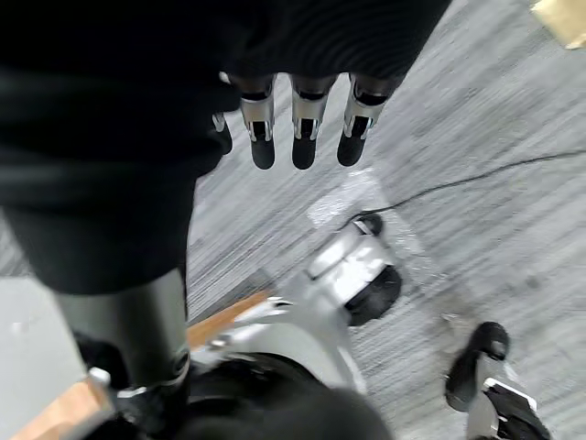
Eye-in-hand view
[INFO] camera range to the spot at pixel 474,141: 63.2 cm
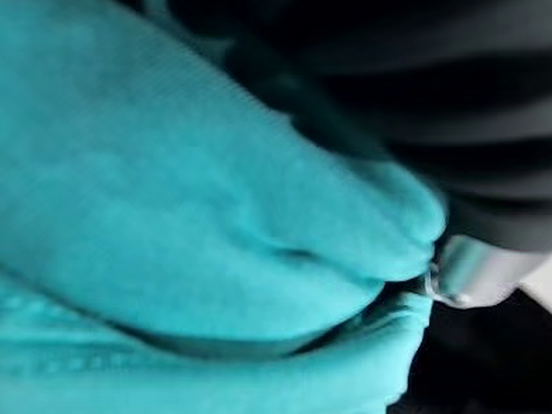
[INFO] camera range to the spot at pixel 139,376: 6.8 cm
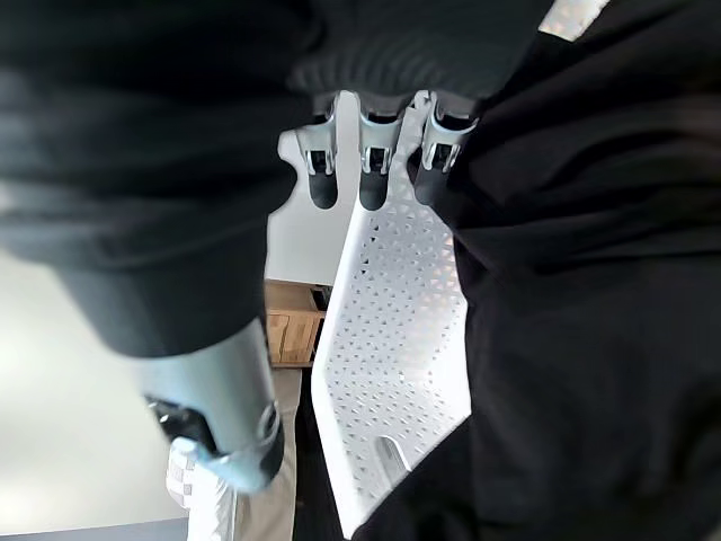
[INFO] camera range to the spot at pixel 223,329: 7.5 cm
